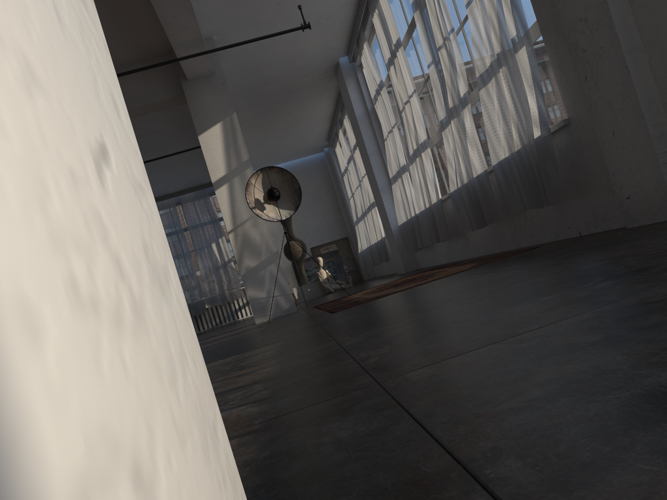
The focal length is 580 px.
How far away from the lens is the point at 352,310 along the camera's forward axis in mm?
4185

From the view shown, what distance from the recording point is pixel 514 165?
15.7 feet

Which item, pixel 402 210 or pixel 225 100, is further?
pixel 402 210

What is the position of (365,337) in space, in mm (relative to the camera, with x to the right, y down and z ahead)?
(29, 283, 2180)

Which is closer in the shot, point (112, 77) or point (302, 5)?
point (112, 77)

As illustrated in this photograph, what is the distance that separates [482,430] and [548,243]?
4.48 meters

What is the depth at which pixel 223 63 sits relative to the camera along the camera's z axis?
8911 millimetres

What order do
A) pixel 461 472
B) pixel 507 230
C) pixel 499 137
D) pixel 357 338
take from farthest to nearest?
pixel 507 230 > pixel 499 137 > pixel 357 338 > pixel 461 472

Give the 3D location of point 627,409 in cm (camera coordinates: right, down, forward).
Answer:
(31, 17, 65)

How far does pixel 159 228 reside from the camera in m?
0.26

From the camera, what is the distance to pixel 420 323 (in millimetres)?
2089

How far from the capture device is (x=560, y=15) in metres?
3.69

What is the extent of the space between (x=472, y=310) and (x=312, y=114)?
11599 mm

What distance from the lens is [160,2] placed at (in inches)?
231

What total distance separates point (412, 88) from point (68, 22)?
24.7 ft

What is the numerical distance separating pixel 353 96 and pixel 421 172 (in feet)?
11.0

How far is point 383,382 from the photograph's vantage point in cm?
123

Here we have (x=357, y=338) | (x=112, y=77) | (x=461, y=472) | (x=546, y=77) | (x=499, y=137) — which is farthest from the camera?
(x=499, y=137)

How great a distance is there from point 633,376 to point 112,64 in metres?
0.73

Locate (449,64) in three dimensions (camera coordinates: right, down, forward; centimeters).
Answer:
(94, -205, 594)

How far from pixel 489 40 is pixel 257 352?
3396 millimetres

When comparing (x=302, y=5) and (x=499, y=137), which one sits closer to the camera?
(x=499, y=137)

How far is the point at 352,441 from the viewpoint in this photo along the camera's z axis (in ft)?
2.85
